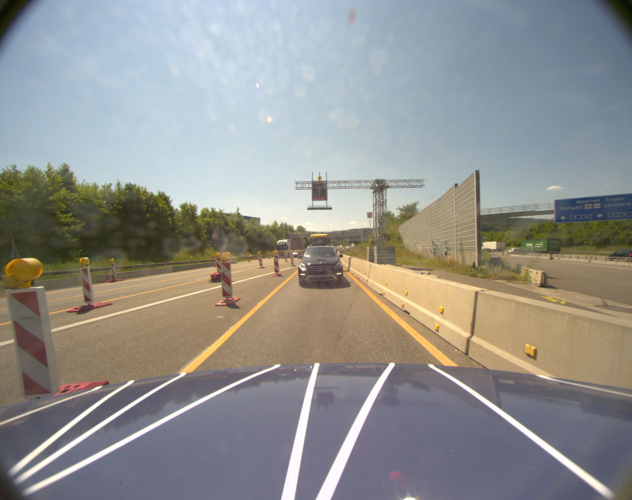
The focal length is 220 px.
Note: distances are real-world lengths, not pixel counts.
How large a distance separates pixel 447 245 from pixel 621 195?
3398 cm

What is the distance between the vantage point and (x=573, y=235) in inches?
2520

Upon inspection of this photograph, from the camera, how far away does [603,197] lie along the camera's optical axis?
3147 cm

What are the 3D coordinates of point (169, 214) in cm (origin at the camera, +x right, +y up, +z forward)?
(-2370, 610, 3557)

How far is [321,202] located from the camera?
727 inches

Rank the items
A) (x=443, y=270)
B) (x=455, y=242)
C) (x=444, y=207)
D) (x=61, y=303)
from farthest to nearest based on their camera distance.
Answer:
(x=444, y=207) > (x=455, y=242) > (x=443, y=270) > (x=61, y=303)

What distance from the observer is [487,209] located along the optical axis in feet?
125

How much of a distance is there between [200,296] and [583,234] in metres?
93.4

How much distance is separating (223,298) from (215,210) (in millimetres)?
48686

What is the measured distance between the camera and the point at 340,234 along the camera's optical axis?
78.2 m

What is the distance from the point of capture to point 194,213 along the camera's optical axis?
43.3 m

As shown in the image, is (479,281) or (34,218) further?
(34,218)

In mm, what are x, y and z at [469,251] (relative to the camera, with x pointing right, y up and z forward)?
(9505, 82, 13815)

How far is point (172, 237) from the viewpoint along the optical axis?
122 ft

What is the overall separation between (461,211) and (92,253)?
36603 millimetres

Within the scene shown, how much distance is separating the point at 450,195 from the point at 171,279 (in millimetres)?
21800

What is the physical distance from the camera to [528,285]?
9.04 m

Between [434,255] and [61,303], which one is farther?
[434,255]

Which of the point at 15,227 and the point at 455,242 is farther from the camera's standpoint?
the point at 15,227

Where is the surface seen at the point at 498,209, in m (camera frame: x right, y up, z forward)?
(29.98, 7.04, 36.82)

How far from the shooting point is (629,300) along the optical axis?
6582 mm

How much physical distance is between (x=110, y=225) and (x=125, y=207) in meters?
3.66

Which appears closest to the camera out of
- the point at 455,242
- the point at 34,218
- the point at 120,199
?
the point at 455,242
